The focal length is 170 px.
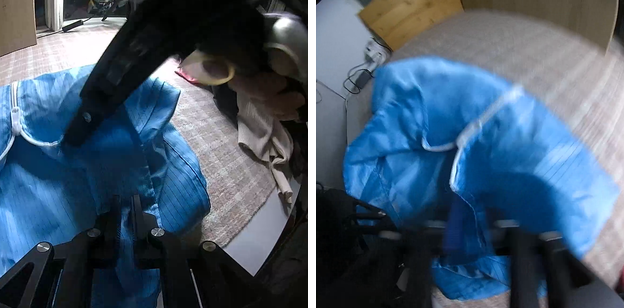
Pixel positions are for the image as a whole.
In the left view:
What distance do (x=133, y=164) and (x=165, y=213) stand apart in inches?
1.67

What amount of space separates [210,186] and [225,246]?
6.6 centimetres

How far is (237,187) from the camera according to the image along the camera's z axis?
178 millimetres

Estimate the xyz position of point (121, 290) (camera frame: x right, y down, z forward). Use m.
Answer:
(-0.017, 0.094, 0.083)

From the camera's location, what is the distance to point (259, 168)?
0.207m

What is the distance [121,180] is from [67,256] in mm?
66

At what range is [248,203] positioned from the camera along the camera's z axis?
17.2 cm

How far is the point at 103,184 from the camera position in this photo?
111mm

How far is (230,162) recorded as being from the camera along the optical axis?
195mm

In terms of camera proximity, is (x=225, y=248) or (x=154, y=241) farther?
(x=225, y=248)

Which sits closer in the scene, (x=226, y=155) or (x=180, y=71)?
(x=226, y=155)

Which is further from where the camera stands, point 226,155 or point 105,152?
point 226,155

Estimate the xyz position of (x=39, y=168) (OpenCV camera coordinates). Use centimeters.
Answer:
(-9.0, 1.2, 10.9)

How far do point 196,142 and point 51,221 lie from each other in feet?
0.562

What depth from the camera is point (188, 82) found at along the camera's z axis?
10.70 inches

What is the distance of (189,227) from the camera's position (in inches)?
4.66

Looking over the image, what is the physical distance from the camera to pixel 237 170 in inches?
7.53
